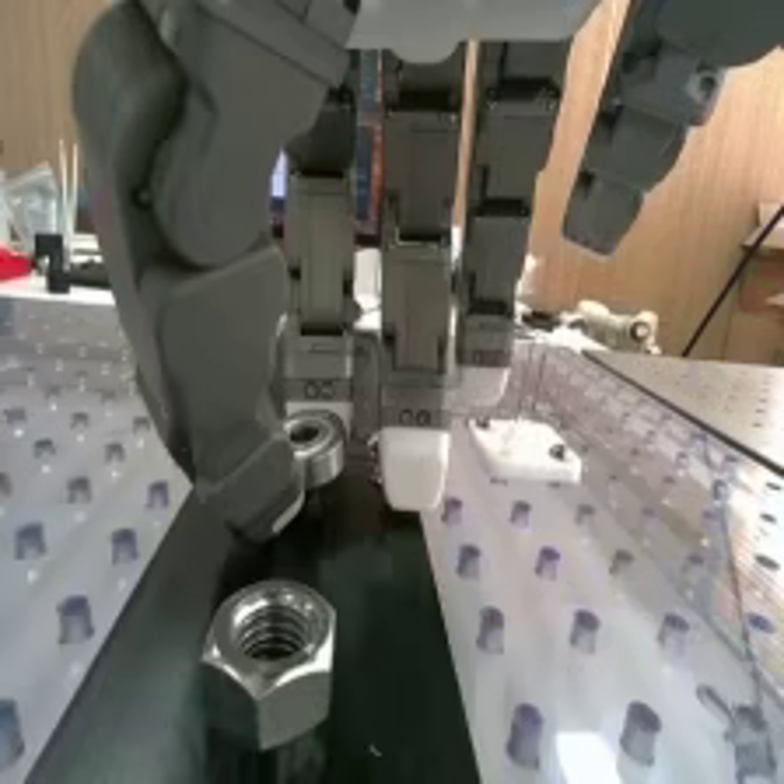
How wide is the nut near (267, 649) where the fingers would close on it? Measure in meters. 0.017 m
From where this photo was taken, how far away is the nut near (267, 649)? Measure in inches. 3.1 in
